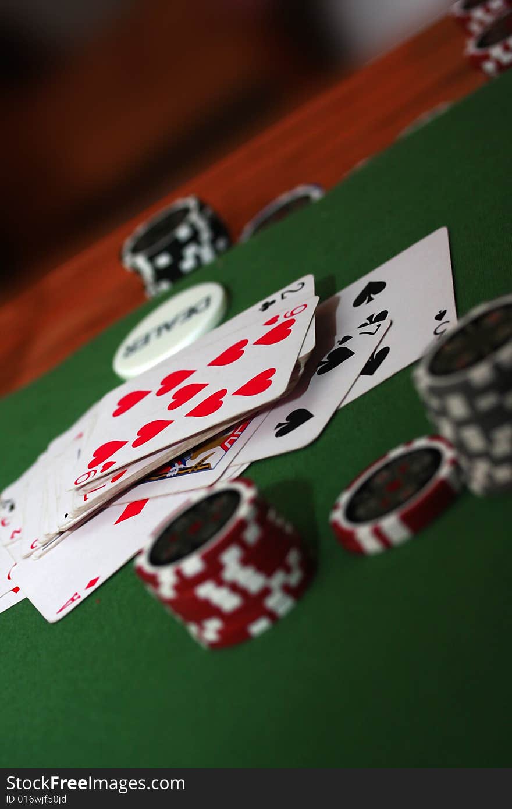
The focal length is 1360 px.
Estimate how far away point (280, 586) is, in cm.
32.9
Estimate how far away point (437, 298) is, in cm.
39.3
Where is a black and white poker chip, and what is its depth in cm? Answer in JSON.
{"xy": [174, 244], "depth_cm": 56.5}
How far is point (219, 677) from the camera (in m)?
0.332
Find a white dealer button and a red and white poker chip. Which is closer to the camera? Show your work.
White dealer button: pixel (171, 329), depth: about 48.8 cm
Red and white poker chip: pixel (227, 566), depth: about 31.9 cm
Depths: 31.9 < 48.8
Closer: red and white poker chip
